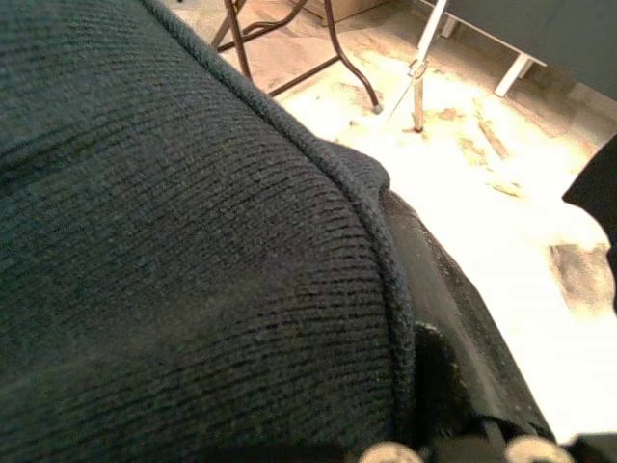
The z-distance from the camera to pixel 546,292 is 99.9 cm.
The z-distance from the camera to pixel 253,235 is 6.1 cm.
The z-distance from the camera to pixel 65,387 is 6.0 cm.
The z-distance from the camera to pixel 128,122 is 6.1 cm.
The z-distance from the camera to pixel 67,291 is 6.0 cm.
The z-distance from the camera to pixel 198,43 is 7.7 cm.
